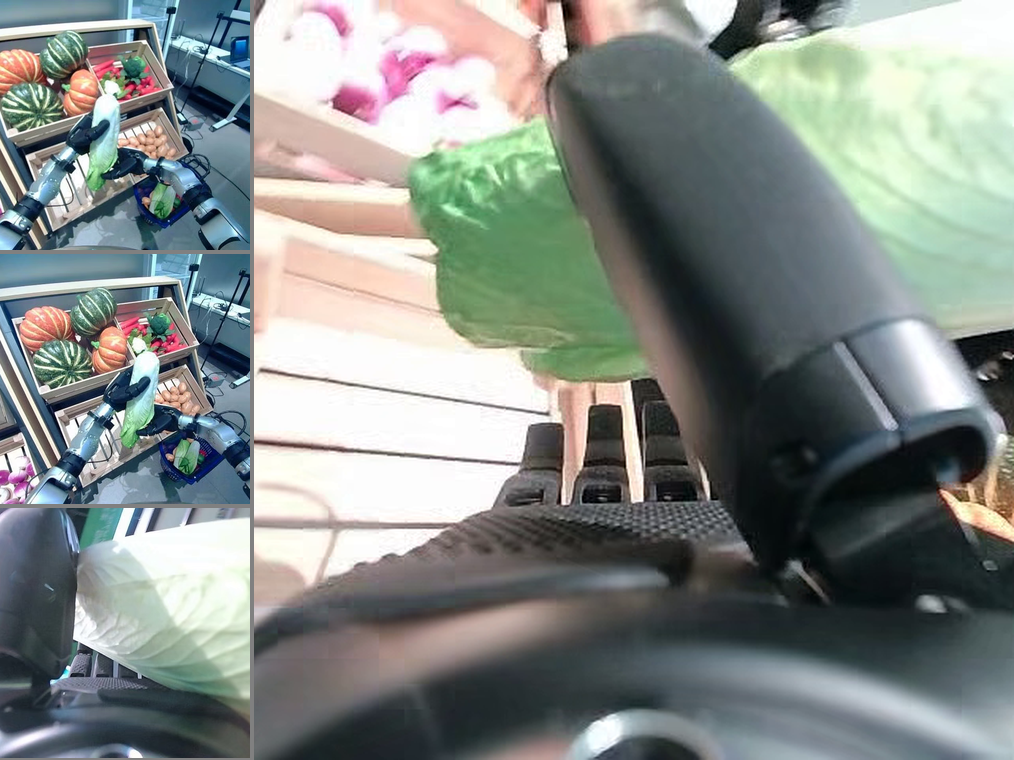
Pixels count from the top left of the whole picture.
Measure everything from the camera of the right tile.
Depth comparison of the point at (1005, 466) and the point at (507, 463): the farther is the point at (507, 463).
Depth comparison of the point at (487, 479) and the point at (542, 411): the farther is the point at (542, 411).
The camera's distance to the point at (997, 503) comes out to 416 millimeters.
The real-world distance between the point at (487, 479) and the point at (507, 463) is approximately 30 millimeters.
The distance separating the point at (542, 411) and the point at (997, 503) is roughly 491 millimeters.
